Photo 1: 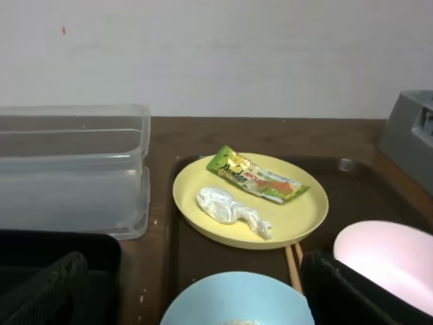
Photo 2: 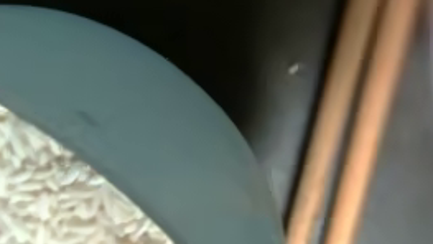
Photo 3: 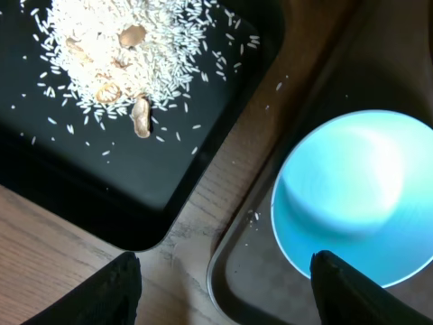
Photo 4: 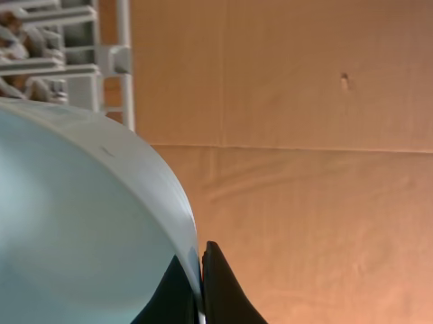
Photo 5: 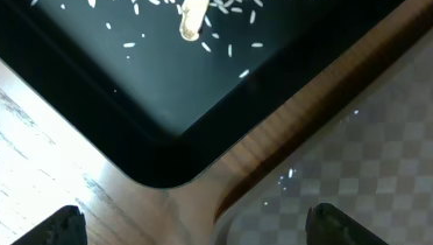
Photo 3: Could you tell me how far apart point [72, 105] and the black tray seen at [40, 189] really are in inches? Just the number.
2.5
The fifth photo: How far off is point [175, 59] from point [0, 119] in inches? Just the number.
4.4
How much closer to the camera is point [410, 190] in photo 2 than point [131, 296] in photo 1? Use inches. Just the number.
4.5
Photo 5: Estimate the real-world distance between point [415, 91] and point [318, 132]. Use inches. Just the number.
2.5
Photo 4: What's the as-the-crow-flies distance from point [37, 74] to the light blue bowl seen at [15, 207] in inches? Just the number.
8.8
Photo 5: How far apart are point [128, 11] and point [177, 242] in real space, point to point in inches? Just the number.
6.0
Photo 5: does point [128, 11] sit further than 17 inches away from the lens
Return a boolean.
false
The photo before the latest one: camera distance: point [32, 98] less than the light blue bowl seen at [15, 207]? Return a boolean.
false
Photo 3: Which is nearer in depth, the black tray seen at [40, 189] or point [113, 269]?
point [113, 269]
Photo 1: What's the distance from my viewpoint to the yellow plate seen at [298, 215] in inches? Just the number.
14.2
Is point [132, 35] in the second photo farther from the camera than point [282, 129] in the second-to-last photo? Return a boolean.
false
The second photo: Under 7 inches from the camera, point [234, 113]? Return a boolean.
true
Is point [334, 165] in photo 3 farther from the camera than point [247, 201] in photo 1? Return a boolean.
false
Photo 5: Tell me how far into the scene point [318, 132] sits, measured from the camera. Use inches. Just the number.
9.3
